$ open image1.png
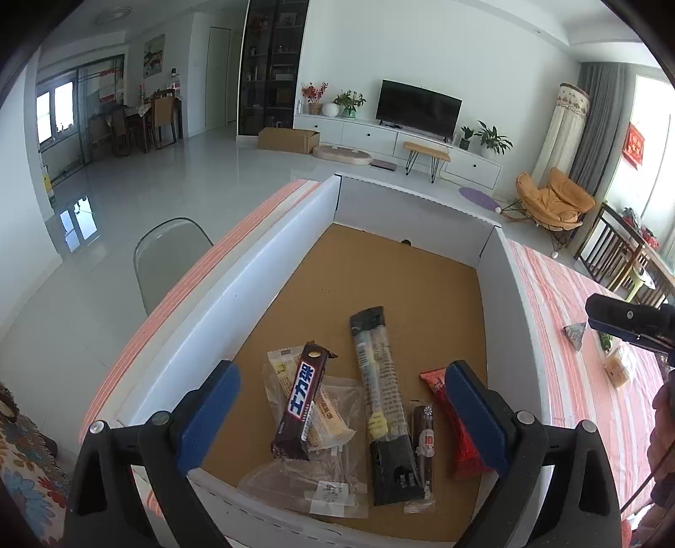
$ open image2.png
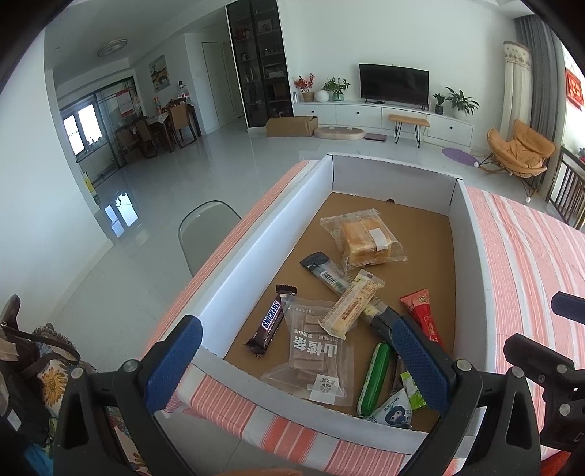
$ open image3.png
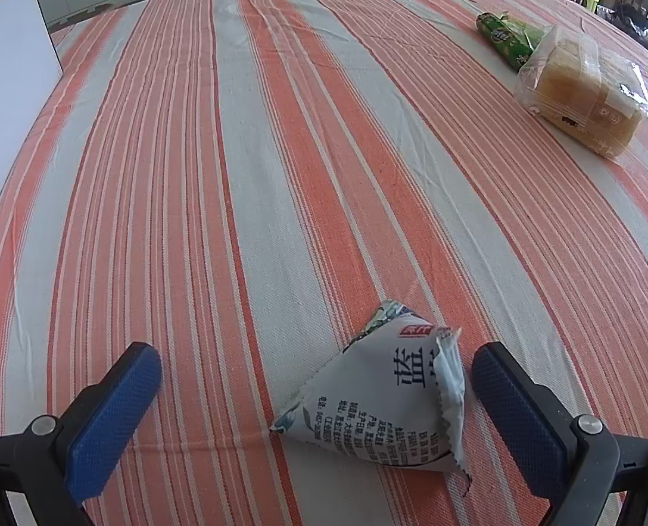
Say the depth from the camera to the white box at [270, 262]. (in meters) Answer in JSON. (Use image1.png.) {"result_m": 0.28}
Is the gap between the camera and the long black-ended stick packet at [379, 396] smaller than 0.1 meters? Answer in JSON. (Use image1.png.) {"result": false}
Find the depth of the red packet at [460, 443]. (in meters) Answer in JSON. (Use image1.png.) {"result_m": 0.20}
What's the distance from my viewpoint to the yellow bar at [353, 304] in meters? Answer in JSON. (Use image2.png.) {"result_m": 0.27}
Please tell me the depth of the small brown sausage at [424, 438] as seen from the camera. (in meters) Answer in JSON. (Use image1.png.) {"result_m": 0.20}
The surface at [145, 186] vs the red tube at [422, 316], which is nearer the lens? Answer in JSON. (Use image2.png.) {"result": "red tube at [422, 316]"}
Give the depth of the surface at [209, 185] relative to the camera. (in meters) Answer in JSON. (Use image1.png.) {"result_m": 1.80}
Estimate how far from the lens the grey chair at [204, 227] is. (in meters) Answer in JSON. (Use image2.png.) {"result_m": 0.74}
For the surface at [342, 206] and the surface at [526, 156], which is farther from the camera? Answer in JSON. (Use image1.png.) {"result": "surface at [526, 156]"}
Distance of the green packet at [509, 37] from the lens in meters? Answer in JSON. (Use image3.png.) {"result_m": 0.22}
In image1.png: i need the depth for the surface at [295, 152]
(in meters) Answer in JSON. {"result_m": 2.46}
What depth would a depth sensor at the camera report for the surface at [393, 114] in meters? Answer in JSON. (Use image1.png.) {"result_m": 2.31}
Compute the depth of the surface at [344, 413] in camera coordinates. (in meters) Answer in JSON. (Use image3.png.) {"result_m": 0.09}
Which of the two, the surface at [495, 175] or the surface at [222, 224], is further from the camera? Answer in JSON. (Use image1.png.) {"result": "surface at [495, 175]"}
